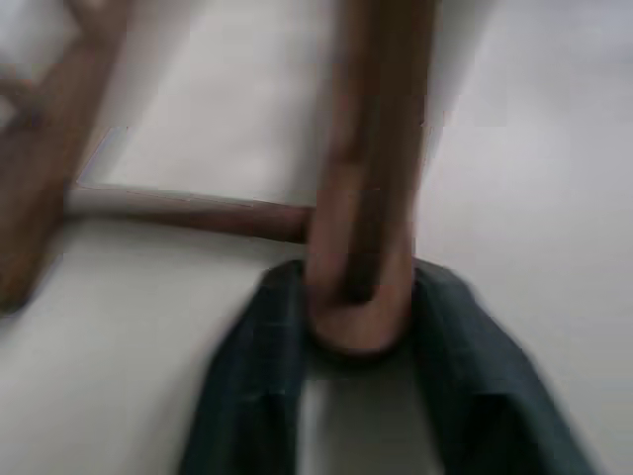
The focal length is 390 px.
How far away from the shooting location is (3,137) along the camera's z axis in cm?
11.6

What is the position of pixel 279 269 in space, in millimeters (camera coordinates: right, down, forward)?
(-8, 7, 87)

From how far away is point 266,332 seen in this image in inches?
2.71

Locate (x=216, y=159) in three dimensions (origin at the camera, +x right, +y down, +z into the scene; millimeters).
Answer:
(-31, -24, 120)

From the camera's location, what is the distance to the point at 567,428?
2.24 inches

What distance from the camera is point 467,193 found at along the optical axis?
4.26 inches

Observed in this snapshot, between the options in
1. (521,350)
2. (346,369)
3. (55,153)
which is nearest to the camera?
(521,350)

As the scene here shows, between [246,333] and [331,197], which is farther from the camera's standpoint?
[331,197]

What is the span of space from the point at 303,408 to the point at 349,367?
0.014 metres

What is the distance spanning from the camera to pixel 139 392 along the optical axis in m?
0.089

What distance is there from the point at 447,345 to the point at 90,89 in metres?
0.134

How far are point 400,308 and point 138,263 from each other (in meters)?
0.071

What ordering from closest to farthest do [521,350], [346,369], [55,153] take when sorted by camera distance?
[521,350] < [346,369] < [55,153]

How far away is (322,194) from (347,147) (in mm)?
15

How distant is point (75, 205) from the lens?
110mm

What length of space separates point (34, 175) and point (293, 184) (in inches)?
2.86

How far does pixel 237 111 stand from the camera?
0.425ft

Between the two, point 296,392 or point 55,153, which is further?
point 55,153

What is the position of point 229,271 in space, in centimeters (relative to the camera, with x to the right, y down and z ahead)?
(-2.3, 0.9, 10.3)

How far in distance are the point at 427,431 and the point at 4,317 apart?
10.9cm

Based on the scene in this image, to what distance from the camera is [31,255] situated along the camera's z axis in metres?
0.101

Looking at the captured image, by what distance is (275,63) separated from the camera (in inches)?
5.53

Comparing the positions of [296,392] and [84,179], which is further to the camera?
[84,179]
